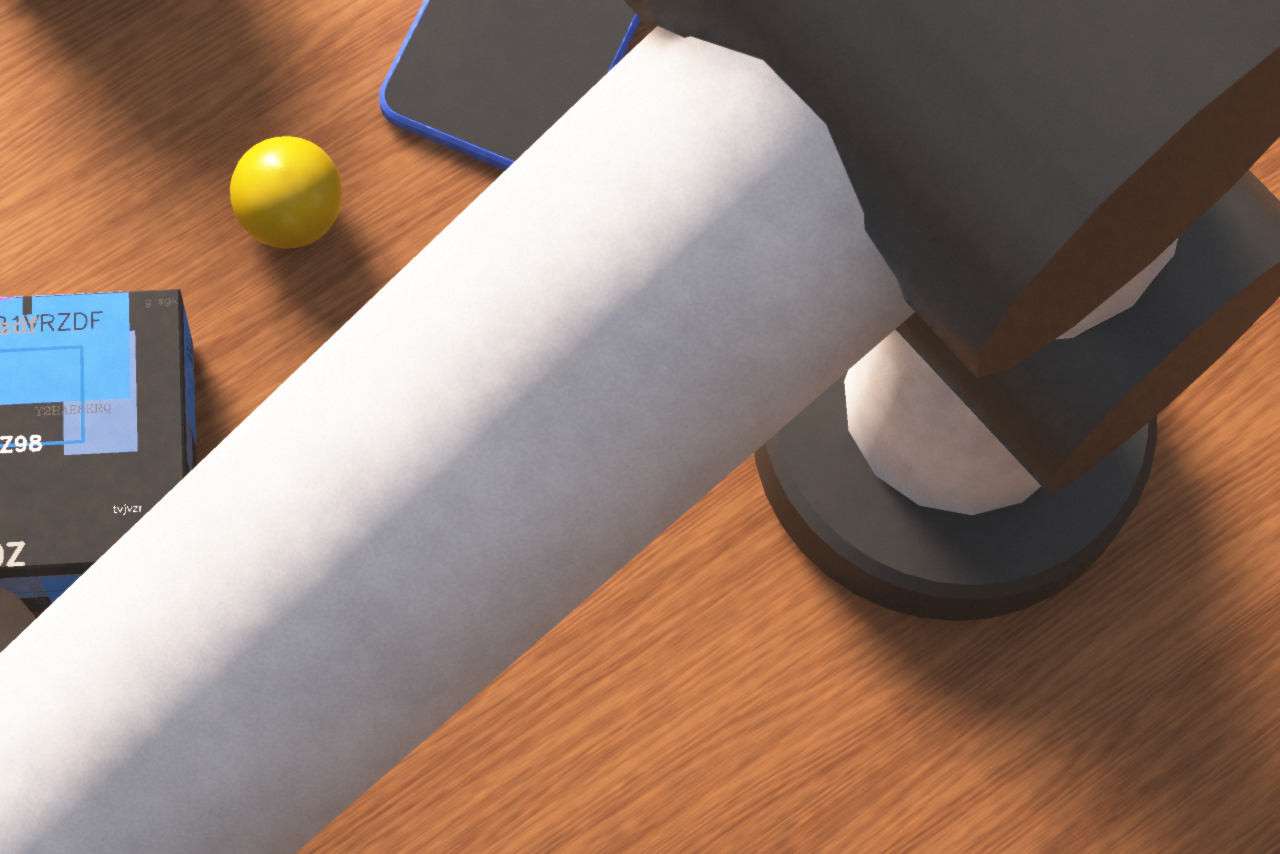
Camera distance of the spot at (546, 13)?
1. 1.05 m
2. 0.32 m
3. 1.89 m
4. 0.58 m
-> 1
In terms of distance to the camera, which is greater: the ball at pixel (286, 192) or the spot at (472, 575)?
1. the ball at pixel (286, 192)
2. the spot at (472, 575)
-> 1
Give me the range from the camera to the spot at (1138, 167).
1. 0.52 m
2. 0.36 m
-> 1
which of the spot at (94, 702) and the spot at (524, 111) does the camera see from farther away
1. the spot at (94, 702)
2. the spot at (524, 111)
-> 2
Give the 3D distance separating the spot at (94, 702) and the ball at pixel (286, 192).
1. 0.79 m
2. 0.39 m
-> 2
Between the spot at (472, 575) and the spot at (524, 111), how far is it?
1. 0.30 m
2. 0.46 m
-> 2
